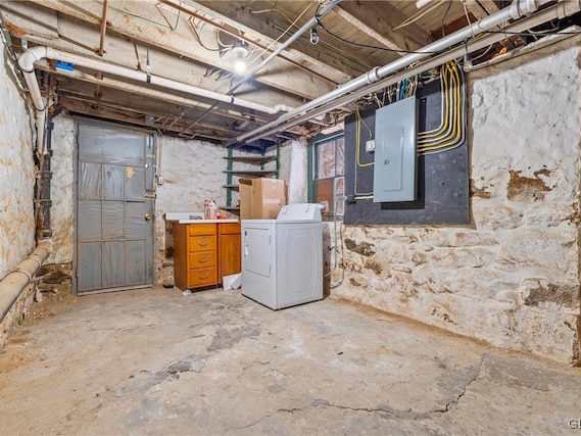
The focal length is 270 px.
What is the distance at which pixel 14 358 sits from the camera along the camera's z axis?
166cm

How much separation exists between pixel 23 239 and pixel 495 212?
3.76 meters

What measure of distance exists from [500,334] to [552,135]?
135 centimetres

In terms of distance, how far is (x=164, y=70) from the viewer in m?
2.35

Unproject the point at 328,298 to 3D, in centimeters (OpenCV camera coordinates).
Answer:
(42, 91, 311)

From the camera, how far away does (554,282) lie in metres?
1.79

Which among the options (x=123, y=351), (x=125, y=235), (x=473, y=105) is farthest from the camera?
(x=125, y=235)

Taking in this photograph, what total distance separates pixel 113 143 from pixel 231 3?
259 cm

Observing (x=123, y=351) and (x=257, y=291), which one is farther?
(x=257, y=291)

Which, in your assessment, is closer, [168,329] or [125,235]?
[168,329]

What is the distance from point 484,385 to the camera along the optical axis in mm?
1549

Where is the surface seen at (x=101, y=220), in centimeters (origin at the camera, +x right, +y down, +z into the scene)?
(-239, 3, 333)

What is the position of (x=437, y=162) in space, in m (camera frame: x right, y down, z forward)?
(1.19, -0.45, 2.29)

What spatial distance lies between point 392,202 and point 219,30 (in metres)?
2.06

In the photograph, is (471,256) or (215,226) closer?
(471,256)

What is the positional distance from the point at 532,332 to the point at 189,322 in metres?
2.53

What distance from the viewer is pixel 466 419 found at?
129 centimetres

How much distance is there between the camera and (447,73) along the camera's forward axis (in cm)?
221

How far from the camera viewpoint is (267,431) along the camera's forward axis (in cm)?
116

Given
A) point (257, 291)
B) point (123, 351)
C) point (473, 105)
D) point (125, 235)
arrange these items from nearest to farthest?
point (123, 351)
point (473, 105)
point (257, 291)
point (125, 235)

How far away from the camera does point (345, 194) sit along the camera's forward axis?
301 cm

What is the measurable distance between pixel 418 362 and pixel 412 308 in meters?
0.75

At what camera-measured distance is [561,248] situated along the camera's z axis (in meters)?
1.77
